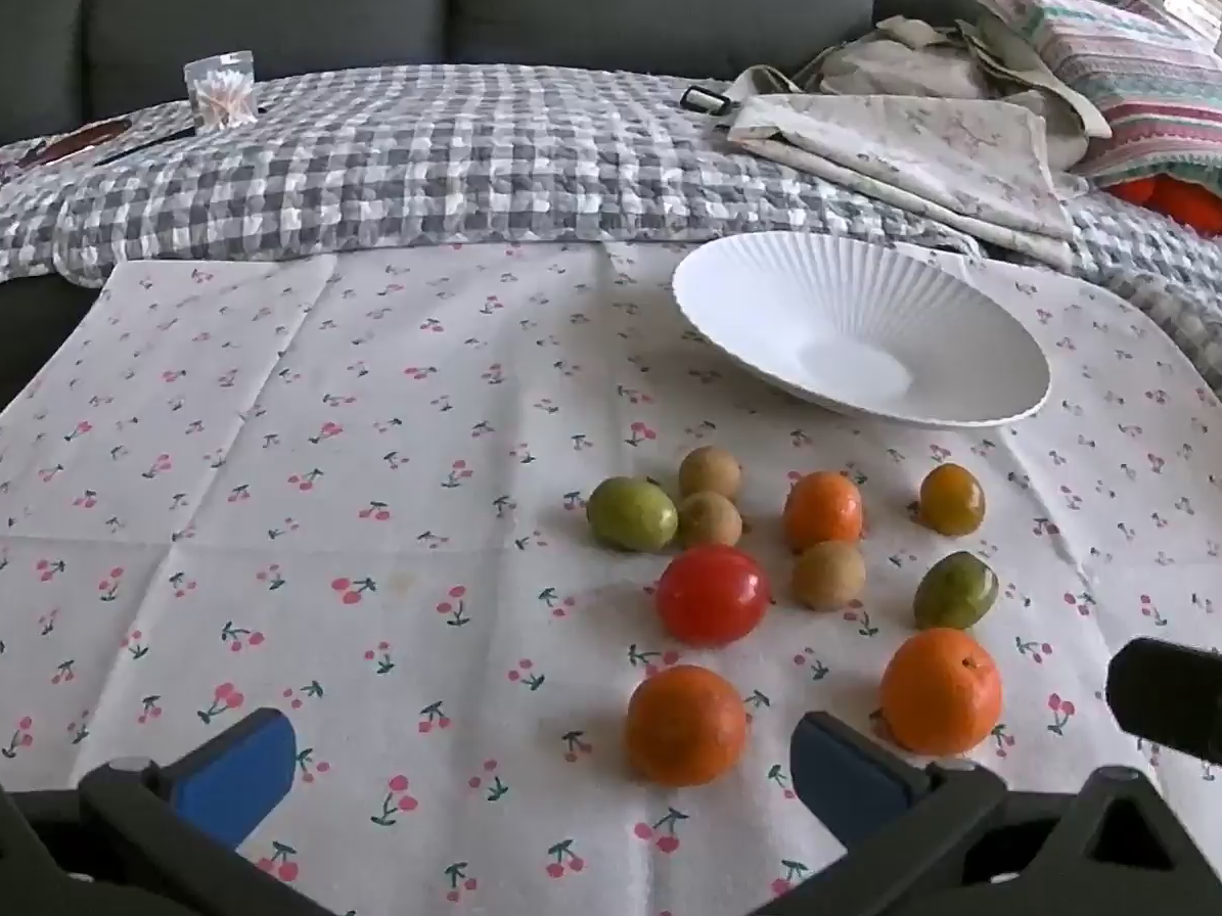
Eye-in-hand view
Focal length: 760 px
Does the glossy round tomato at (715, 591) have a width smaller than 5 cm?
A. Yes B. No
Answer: A
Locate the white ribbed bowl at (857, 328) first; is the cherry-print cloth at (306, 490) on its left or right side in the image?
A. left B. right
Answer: A
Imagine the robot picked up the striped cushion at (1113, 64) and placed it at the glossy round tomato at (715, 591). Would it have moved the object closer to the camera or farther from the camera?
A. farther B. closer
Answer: B
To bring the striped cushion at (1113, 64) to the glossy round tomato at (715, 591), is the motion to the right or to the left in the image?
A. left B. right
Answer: A
